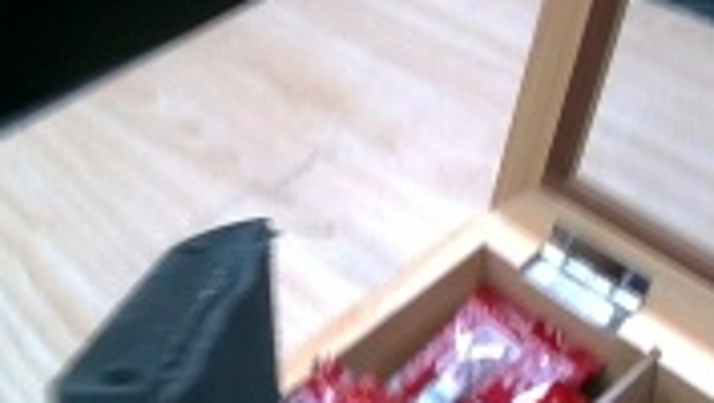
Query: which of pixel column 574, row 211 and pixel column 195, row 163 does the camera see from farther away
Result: pixel column 195, row 163
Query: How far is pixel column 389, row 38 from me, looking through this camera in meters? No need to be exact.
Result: 0.52 metres
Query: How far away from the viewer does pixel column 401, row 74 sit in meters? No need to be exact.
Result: 0.49 metres
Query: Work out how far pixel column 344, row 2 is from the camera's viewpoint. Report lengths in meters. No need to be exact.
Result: 0.55 metres
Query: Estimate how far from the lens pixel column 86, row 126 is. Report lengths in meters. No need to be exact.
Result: 0.51 metres
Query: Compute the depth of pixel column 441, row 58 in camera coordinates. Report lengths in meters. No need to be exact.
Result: 0.49 metres
